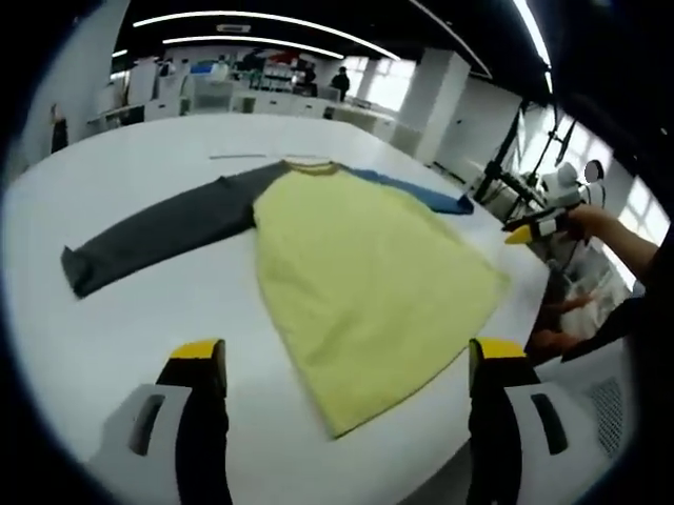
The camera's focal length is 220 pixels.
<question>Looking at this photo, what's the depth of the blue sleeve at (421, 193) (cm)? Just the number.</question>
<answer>51.8</answer>
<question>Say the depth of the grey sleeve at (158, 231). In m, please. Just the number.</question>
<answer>0.194</answer>
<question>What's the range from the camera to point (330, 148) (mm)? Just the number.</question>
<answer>599</answer>
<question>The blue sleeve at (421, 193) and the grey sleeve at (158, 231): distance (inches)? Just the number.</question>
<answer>21.0</answer>
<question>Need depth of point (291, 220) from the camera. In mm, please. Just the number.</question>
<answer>274</answer>
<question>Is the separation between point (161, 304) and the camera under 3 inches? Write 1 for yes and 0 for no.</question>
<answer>0</answer>
